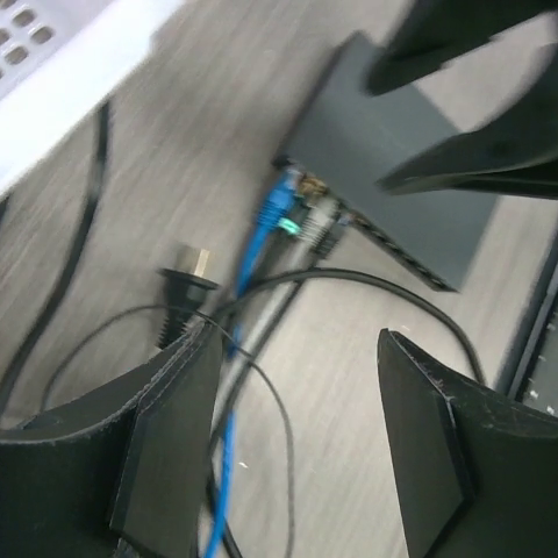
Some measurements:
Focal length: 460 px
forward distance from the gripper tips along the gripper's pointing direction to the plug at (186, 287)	6.6 cm
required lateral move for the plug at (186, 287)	left
